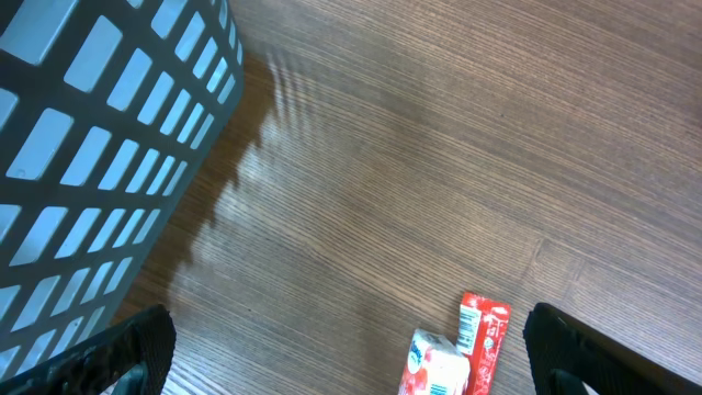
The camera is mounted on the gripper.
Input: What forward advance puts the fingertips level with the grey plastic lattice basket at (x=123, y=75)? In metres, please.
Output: Estimated 0.079 m.
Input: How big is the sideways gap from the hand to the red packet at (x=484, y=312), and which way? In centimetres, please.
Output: 10.3 cm to the right, roughly.
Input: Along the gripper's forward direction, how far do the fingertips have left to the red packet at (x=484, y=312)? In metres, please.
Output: Approx. 0.138 m.
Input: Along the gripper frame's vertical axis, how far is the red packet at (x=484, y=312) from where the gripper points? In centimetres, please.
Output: In the end effector's frame, the vertical correction needed to align with the red packet at (x=484, y=312) is 12.8 cm down.
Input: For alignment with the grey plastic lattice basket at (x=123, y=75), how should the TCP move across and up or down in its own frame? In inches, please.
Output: Move the gripper 3.6 in to the left and 2.1 in up.
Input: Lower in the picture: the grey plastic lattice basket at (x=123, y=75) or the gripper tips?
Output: The gripper tips are lower in the picture.
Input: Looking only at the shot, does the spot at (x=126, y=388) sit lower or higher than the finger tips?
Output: The spot at (x=126, y=388) is lower in the shot.
